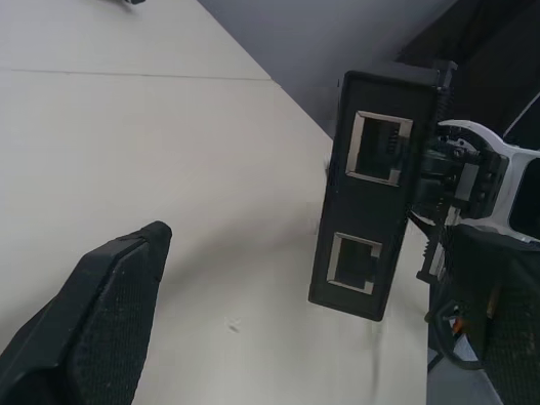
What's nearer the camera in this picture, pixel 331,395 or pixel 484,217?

Pixel 484,217.

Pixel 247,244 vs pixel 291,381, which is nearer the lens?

Pixel 291,381.

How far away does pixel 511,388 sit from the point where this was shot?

Approx. 2.8 in.

